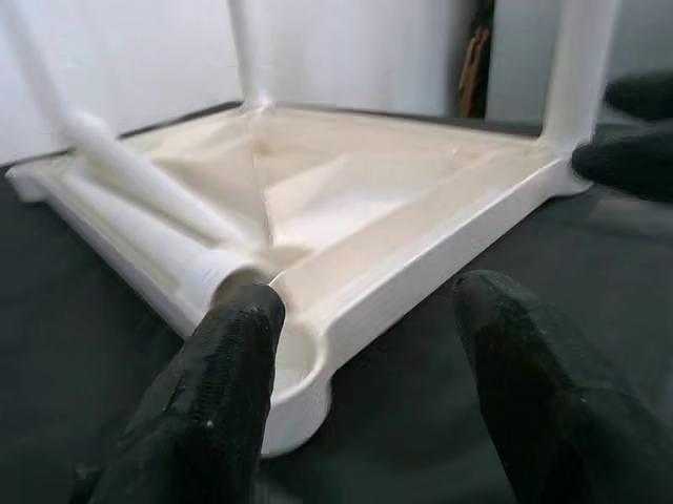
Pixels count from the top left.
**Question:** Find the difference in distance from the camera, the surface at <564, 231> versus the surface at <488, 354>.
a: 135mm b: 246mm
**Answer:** b

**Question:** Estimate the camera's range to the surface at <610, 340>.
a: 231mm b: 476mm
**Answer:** a

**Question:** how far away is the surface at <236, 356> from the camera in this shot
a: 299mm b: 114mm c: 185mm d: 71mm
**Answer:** d

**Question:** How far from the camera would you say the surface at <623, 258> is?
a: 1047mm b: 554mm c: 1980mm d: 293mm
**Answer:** d

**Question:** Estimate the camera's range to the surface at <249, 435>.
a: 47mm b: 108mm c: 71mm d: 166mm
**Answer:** c

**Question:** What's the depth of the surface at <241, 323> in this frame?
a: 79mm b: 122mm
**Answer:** a

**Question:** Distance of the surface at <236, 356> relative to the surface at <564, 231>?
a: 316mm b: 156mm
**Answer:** a

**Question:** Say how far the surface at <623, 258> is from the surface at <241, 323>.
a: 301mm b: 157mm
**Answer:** a

